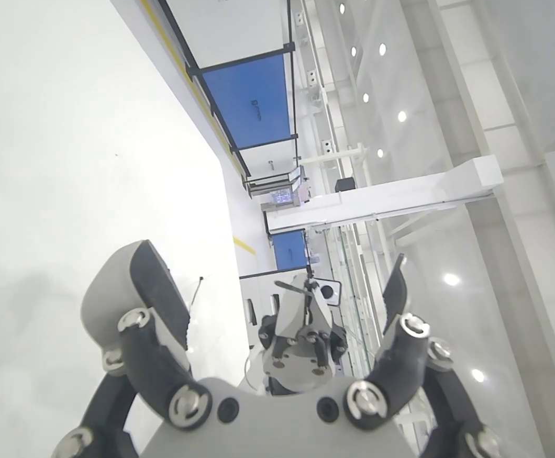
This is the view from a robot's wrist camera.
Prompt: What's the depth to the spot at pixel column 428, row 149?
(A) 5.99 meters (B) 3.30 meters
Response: B

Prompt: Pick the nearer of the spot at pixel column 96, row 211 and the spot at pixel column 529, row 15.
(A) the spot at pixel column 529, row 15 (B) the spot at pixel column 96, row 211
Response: B

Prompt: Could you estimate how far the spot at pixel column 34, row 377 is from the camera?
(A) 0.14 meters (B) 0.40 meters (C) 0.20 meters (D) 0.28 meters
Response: A

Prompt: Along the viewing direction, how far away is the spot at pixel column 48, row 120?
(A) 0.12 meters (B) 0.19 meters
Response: B

